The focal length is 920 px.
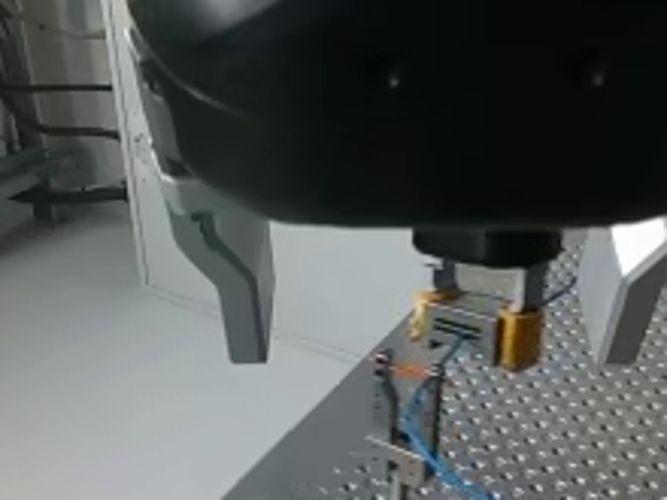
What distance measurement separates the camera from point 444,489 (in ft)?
1.87

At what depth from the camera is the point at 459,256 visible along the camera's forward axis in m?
0.46

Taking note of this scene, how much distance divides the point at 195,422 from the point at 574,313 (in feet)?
3.51

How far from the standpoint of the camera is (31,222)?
2.35m

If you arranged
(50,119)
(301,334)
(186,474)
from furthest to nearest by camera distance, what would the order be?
(50,119) > (301,334) > (186,474)

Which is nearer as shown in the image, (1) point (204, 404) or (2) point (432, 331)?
(2) point (432, 331)

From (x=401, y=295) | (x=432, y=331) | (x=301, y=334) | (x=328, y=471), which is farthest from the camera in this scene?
(x=301, y=334)

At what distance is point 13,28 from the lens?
7.050ft

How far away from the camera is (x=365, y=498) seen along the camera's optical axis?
0.56 m

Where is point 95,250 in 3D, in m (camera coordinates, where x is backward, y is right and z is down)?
(-2.237, -0.572, 0.001)

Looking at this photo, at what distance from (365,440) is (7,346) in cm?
144.5

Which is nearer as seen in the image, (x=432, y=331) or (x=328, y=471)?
(x=432, y=331)

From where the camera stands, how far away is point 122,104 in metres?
1.86

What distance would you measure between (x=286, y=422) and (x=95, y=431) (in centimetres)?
34.2

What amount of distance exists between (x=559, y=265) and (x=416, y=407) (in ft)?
1.46

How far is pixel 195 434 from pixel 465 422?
109.8cm

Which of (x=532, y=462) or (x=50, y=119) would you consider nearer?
(x=532, y=462)

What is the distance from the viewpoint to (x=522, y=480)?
0.58m

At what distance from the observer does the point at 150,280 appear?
2.04m

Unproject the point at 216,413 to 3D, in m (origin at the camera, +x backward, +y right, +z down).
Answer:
(-1.698, -0.215, 0.303)

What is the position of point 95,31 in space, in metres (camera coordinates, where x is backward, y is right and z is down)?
(-2.092, -0.528, -0.485)

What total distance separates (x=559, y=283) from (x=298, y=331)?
1.12 meters

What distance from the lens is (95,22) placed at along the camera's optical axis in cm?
208.9
